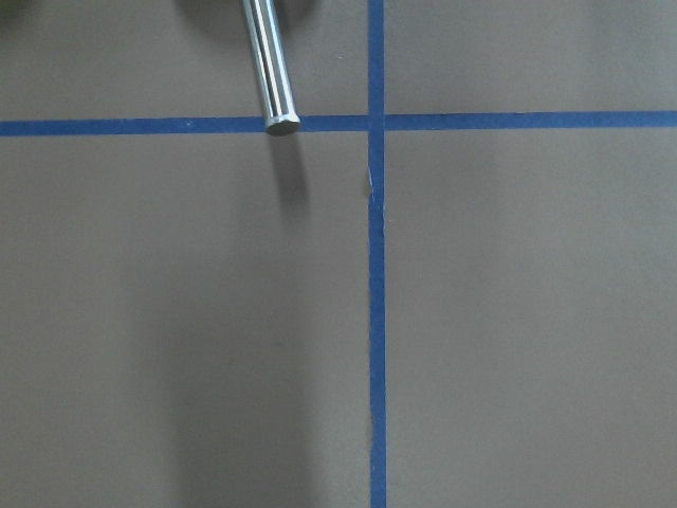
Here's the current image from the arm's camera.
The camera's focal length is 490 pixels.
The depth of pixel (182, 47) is 31.3 cm.
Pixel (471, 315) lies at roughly 30.7 cm from the camera.
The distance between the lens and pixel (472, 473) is 30.7 cm.
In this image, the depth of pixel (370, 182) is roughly 31.0 cm.
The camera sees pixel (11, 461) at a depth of 31.8 cm.
